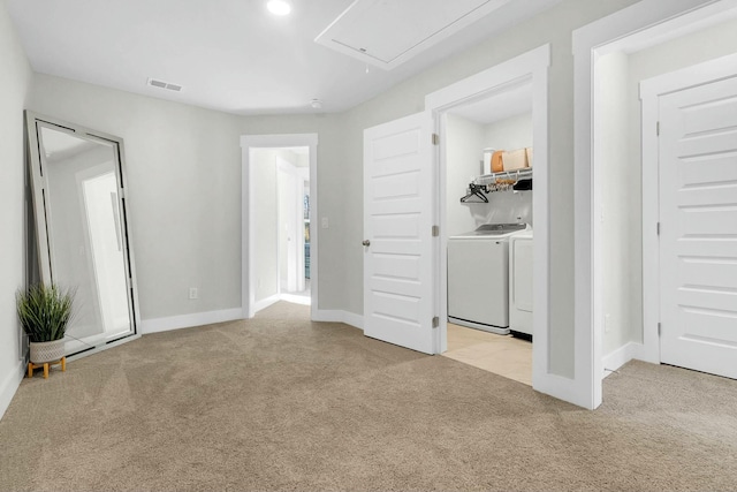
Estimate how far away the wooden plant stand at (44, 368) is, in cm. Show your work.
Edges: (27, 371), (66, 365)
True size ~ 26.5 cm
Size in pixels = sqrt((66 - 27)**2 + (371 - 365)**2) = 39 px
Focal length ~ 380 px
Distance from the camera = focal length * true size / size in pixels = 380 * 26.5 / 39 = 258.2 cm
